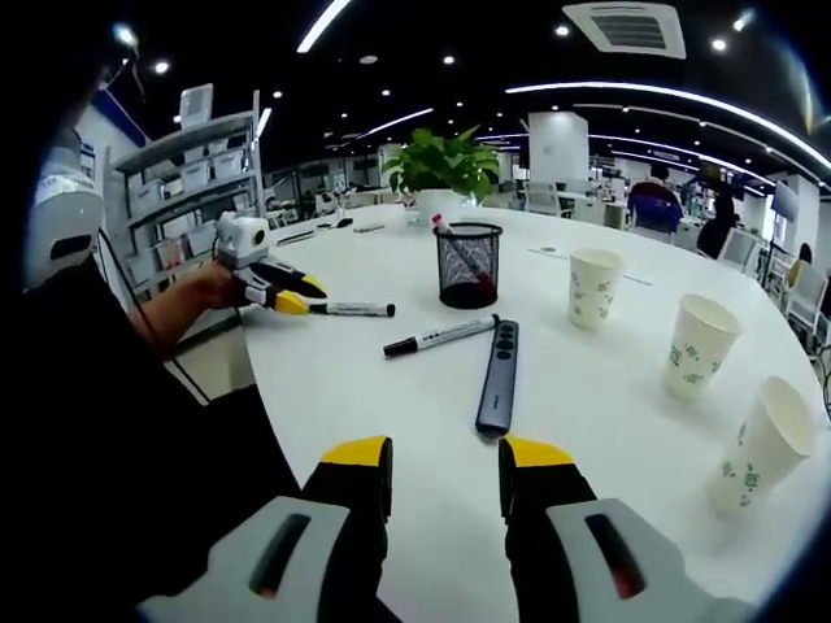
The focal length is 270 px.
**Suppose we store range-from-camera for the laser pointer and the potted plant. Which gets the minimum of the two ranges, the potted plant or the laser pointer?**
the laser pointer

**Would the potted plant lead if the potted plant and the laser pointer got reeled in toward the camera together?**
no

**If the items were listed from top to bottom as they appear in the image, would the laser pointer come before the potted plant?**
no

